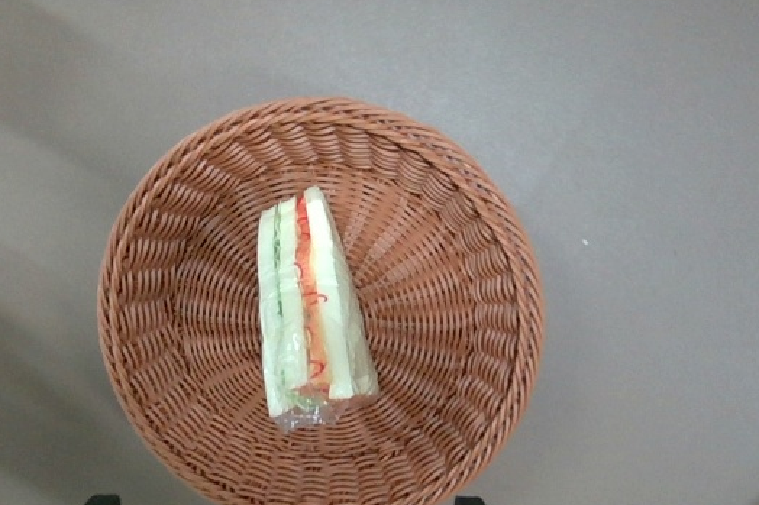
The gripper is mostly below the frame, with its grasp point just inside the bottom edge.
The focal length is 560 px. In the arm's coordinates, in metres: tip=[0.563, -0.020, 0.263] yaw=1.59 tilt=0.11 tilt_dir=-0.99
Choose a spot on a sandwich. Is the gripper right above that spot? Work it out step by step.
Sandwich: pixel (310, 310)
Spot straight below the gripper: (335, 362)
Gap right in the image ≈ -0.016 m
Gap up in the image ≈ 0.024 m
Image right, in the arm's axes = (cos(yaw), sin(yaw)) = (cos(1.59), sin(1.59)) = (-0.019, 1.000)
Image up, in the arm's axes = (-sin(yaw), cos(yaw)) = (-1.000, -0.019)
Move = gap right × image right + gap up × image up = -0.016 × (-0.019, 1.000) + 0.024 × (-1.000, -0.019) = (-0.024, -0.016) m
Goal = tip + move = (0.563, -0.020) + (-0.024, -0.016) = (0.539, -0.036) m
Distance to move = √((-0.024)² + (-0.016)²) = 0.029 m
Lined up (within 0.02 m)? 0.029 ≥ 0.02, so no
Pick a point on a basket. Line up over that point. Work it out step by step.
Basket: pixel (446, 404)
Spot straight below the gripper: (335, 362)
Gap right in the image ≈ 0.073 m
Gap up in the image ≈ -0.063 m
Image right, in the arm's axes = (cos(yaw), sin(yaw)) = (cos(1.59), sin(1.59)) = (-0.019, 1.000)
Image up, in the arm's axes = (-sin(yaw), cos(yaw)) = (-1.000, -0.019)
Move = gap right × image right + gap up × image up = 0.073 × (-0.019, 1.000) + (-0.063) × (-1.000, -0.019) = (0.062, 0.074) m
Goal = tip + move = (0.563, -0.020) + (0.062, 0.074) = (0.625, 0.054) m
Distance to move = √(0.062² + 0.074²) = 0.097 m
Already lined up (within 0.02 m)? 0.097 ≥ 0.02, so no
